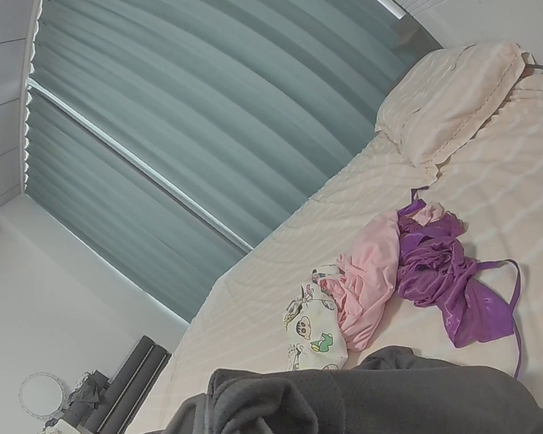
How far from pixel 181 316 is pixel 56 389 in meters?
1.70

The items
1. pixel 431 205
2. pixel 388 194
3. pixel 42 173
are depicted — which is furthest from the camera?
pixel 42 173

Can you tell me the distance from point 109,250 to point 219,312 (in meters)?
2.06

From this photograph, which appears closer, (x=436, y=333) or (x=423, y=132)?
(x=436, y=333)

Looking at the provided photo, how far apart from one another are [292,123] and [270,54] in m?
0.42

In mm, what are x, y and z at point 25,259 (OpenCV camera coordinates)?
(-2966, 425, 2375)

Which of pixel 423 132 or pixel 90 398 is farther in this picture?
pixel 90 398

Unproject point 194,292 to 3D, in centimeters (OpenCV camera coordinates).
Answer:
(-80.4, 79.9, 270.7)

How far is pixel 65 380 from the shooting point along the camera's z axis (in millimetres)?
1949

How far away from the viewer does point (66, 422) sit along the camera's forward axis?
1.49 meters

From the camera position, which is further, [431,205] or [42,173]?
[42,173]

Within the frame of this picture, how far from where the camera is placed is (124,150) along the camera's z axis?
1961mm

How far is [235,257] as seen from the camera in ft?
7.49

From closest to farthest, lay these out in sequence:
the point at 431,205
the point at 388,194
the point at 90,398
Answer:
1. the point at 431,205
2. the point at 388,194
3. the point at 90,398

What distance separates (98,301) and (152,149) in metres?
1.89

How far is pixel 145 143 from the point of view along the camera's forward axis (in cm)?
190.1

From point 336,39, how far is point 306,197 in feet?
3.21

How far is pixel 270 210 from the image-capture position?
198.6 centimetres

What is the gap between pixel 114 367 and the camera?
2368mm

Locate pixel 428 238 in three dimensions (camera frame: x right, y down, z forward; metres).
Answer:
(0.284, 0.031, 0.466)

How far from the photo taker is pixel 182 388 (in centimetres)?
94.9

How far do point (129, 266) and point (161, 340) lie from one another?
951 mm

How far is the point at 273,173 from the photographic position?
183.4cm
